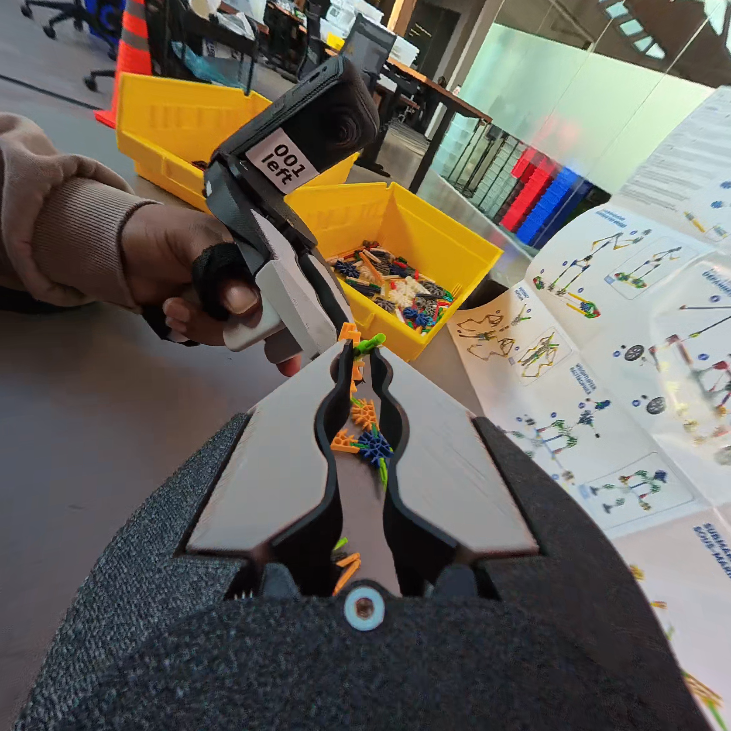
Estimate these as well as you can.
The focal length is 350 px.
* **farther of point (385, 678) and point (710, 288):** Point (710, 288).
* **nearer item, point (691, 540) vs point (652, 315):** Point (691, 540).
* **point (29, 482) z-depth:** 7.4 inches.
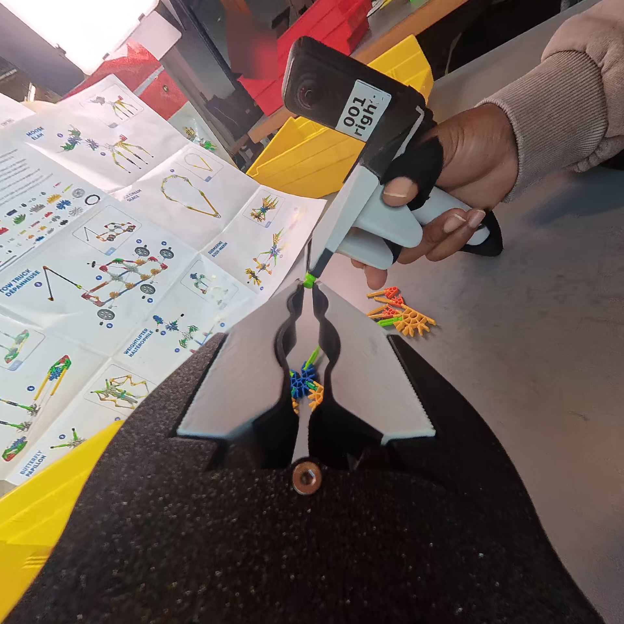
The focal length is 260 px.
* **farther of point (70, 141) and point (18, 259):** Point (70, 141).
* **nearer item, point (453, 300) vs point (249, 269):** Point (453, 300).
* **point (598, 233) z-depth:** 7.7 inches.
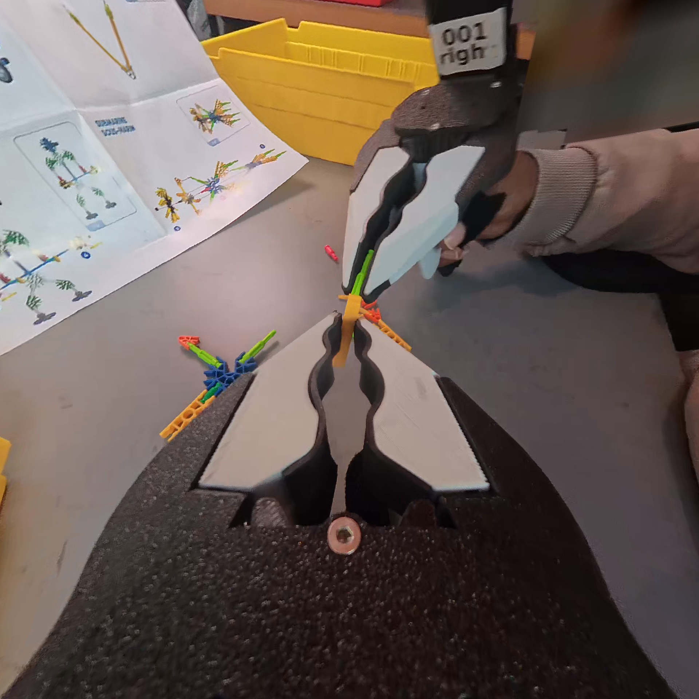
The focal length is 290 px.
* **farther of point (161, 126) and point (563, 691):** Point (161, 126).
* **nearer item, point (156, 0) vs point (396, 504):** Point (396, 504).
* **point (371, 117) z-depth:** 13.8 inches.
